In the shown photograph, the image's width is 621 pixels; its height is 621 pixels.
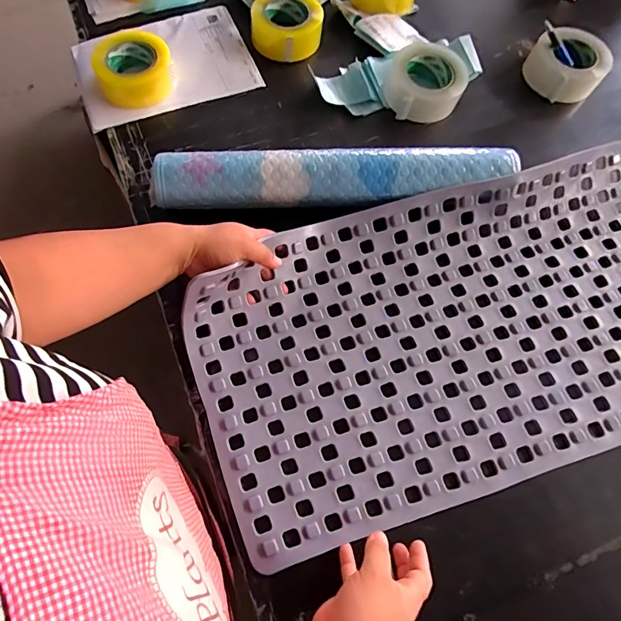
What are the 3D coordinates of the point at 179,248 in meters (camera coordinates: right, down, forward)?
(-0.148, -0.069, 0.461)

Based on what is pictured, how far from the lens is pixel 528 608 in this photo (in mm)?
477

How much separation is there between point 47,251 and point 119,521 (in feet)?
0.890

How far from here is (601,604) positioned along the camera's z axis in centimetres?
49.2

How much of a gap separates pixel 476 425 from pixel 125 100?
0.699m

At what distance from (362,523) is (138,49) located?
782 millimetres

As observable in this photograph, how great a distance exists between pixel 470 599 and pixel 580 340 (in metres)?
0.350

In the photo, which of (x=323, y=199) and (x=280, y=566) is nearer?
(x=280, y=566)

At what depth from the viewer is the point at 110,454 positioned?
0.266 meters

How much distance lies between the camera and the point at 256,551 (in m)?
0.460

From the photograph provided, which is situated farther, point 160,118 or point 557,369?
point 160,118

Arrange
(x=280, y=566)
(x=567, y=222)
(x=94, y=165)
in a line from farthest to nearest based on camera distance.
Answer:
(x=94, y=165) > (x=567, y=222) > (x=280, y=566)

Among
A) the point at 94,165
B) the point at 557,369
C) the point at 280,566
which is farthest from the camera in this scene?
the point at 94,165

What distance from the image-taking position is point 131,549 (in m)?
0.241

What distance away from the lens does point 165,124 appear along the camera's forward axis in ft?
2.243

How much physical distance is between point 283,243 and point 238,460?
27.7 centimetres

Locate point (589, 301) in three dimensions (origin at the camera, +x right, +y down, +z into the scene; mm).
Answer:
(376, -12, 621)

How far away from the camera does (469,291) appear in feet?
1.999

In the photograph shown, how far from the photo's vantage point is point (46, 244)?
39.4 centimetres

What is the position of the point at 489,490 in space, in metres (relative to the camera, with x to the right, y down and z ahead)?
(0.204, 0.208, 0.514)

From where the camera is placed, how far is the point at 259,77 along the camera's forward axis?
72.2 centimetres

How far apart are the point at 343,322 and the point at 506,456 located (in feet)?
0.817

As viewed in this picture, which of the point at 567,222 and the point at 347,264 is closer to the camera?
the point at 347,264
